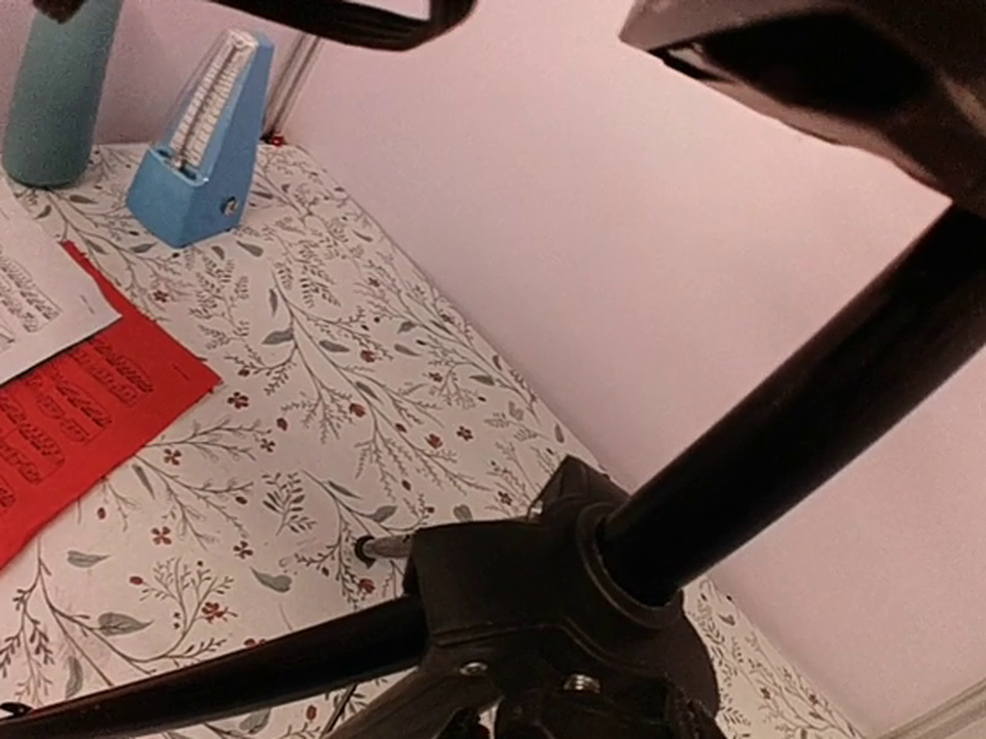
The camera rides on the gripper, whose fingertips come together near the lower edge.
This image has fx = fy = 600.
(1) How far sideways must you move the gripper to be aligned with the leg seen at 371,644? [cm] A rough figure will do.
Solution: From here, 4 cm to the left.
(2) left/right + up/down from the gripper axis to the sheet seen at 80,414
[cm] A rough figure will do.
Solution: Move 33 cm to the left and 4 cm down.
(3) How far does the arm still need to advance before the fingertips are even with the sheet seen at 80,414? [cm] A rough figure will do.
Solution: Roughly 22 cm.
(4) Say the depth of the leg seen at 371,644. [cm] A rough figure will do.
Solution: Somewhere near 10 cm.
